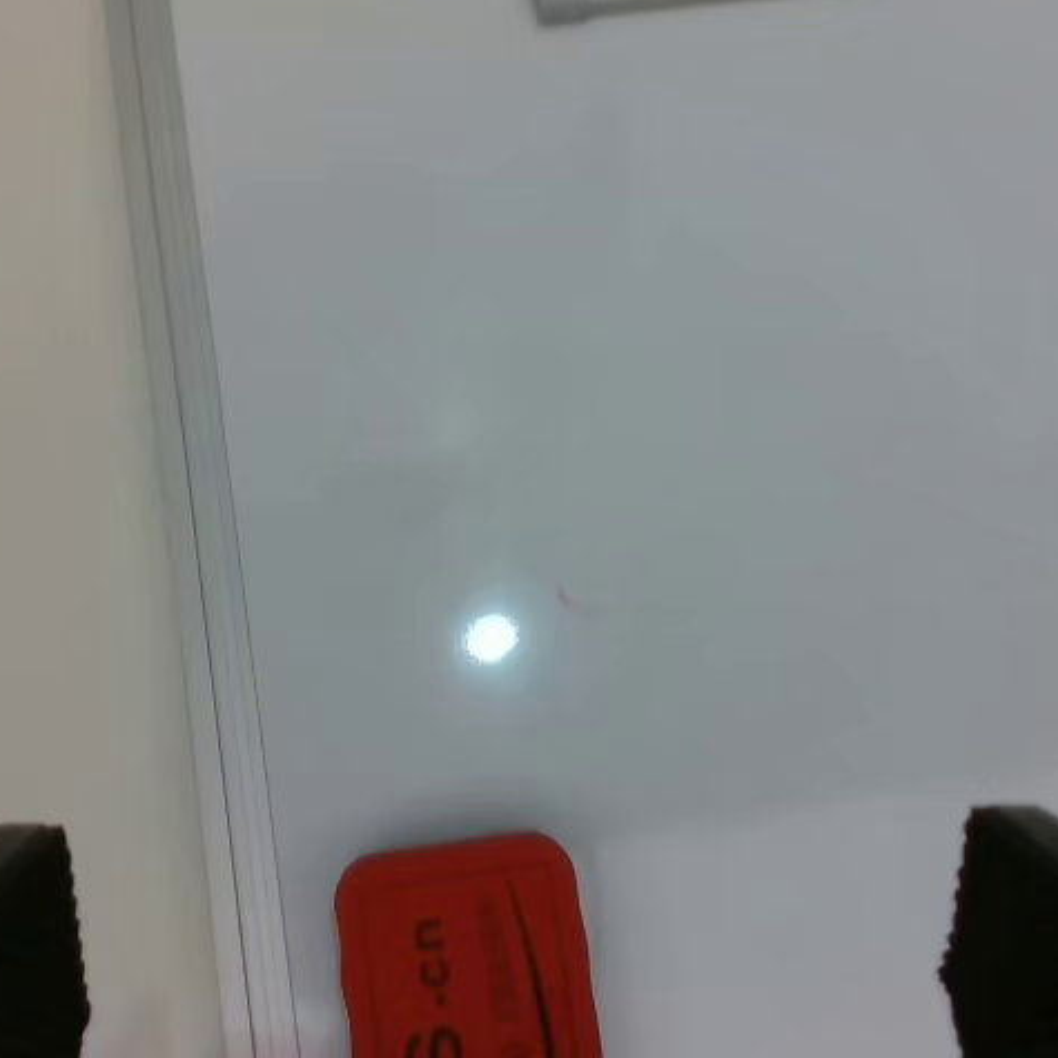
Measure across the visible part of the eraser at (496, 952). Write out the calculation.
Physical size ≈ 5.6 cm
Opposite edges: (342, 972), (587, 941)
Size in pixels = √((587 − 342)² + (972 − 941)²) = 247 px
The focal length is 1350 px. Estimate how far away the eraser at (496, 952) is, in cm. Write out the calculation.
Depth = focal length × physical size ÷ size in pixels = 1350 × 5.6 ÷ 247 = 30.6 cm
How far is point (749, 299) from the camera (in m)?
0.364
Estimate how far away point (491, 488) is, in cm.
34.8
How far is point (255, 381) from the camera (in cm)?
34.8
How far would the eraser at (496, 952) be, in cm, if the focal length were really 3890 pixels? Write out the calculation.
Depth = focal length × physical size ÷ size in pixels = 3890 × 5.6 ÷ 247 = 88.2 cm
